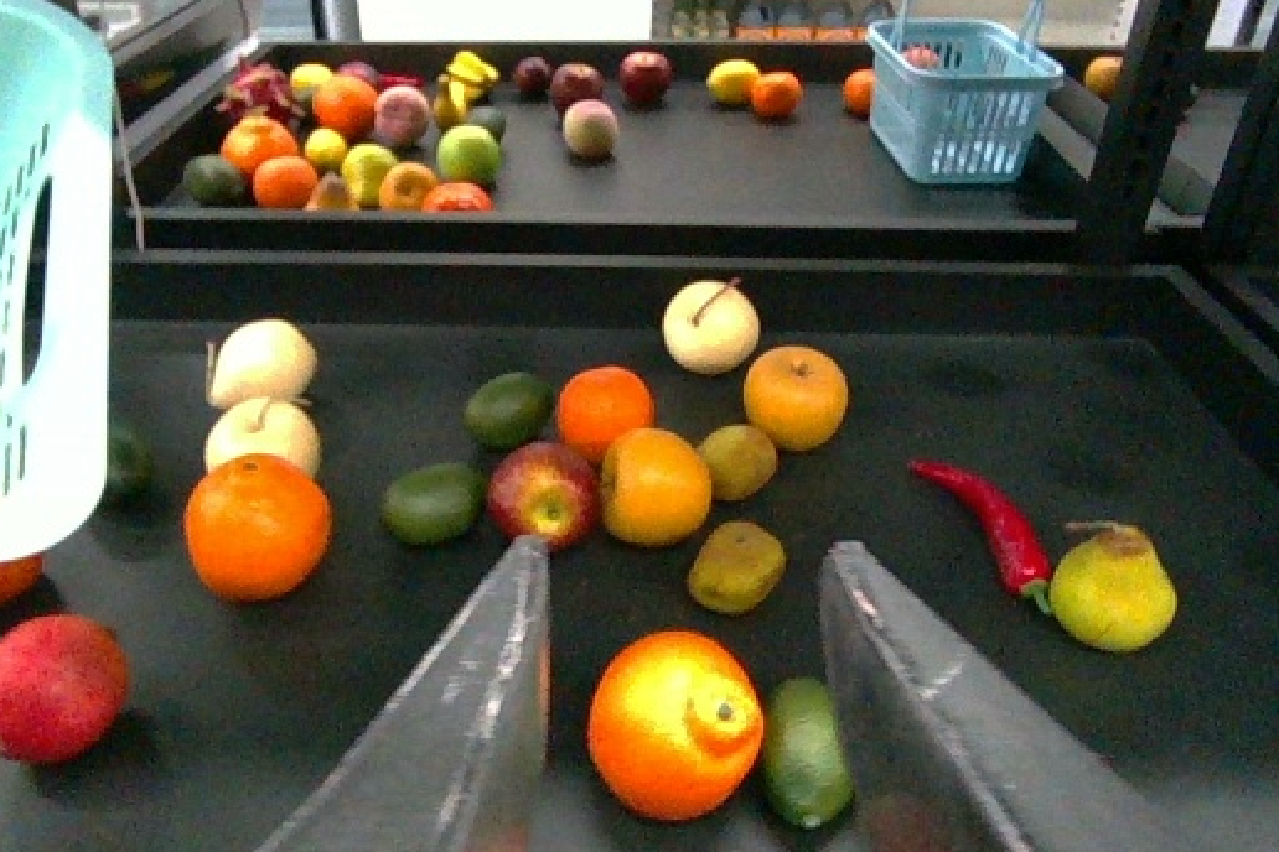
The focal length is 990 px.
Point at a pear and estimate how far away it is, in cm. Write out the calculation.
Pixel: (1111, 593)
Opposite edges: (1112, 523), (1112, 652)
Span in the image = 652 - 523 = 129 px
Actual span ≈ 8.1 cm
Distance = focal length · actual span / span in the image = 990 · 8.1 / 129 = 62.2 cm
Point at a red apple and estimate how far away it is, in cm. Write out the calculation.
Pixel: (544, 481)
Opposite edges: (487, 496), (598, 496)
Span in the image = 598 - 487 = 111 px
Actual span ≈ 7.9 cm
Distance = focal length · actual span / span in the image = 990 · 7.9 / 111 = 70.5 cm
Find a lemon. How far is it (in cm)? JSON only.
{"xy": [732, 78], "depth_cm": 162.3}
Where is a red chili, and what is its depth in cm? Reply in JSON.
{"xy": [1012, 541], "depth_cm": 69.4}
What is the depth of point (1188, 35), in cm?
88.7
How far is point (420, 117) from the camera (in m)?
1.481
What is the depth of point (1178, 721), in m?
0.590
